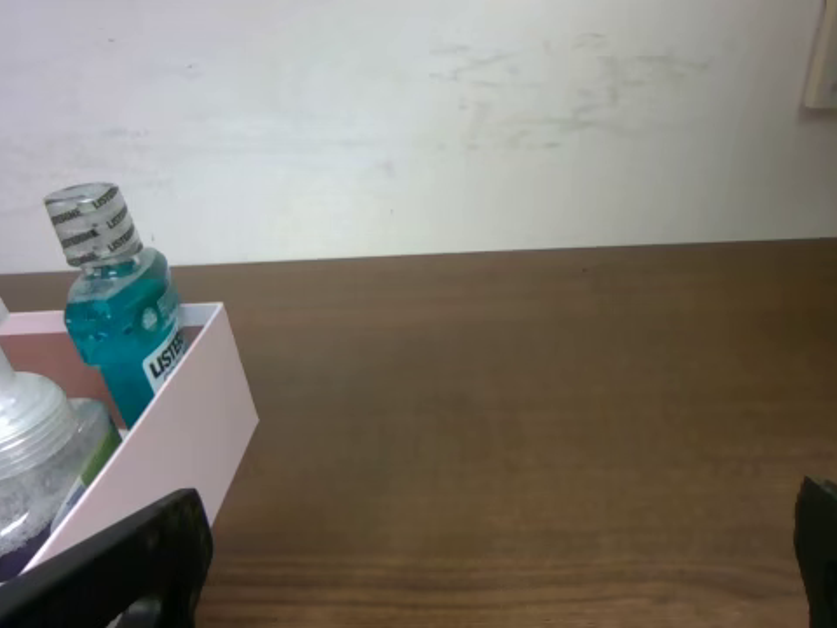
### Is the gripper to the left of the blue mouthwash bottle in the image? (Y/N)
N

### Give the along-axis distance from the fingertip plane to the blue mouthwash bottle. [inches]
around 6.8 inches

